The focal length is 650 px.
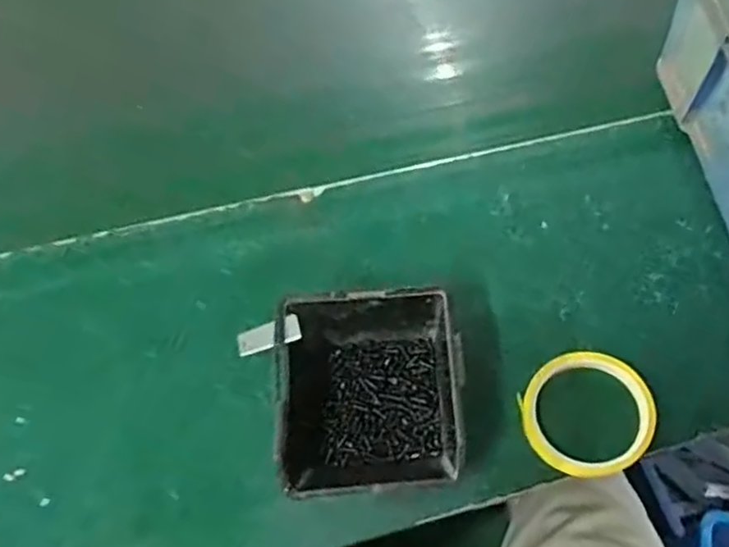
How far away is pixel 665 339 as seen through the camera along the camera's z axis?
1.545 ft

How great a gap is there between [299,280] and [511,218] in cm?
18.0

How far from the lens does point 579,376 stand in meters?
0.47

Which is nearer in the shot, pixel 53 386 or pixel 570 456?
pixel 570 456

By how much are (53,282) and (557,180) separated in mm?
414

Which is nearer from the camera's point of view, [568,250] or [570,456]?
[570,456]

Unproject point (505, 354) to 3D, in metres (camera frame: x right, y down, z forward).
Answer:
(0.110, 0.063, 0.489)

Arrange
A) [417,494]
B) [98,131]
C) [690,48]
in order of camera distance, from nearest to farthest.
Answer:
1. [417,494]
2. [690,48]
3. [98,131]

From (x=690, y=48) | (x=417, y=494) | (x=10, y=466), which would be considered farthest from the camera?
(x=690, y=48)

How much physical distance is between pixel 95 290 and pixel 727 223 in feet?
1.69

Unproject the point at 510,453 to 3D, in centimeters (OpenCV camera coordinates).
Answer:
(10.7, 13.2, 45.5)

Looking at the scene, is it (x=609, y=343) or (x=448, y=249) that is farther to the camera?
(x=448, y=249)

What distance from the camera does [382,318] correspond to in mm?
484

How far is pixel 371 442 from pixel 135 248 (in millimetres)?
252

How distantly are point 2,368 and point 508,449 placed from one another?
1.229 feet

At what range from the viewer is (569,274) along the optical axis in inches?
20.19

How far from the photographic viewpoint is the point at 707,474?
1081 millimetres

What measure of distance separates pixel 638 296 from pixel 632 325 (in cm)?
2.8

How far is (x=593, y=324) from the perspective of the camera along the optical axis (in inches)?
19.18

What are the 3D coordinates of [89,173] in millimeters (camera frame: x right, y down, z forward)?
(-341, -123, 918)

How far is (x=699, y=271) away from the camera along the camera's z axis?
499 mm

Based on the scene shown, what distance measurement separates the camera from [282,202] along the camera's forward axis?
565 mm

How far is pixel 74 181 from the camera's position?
90.9 cm
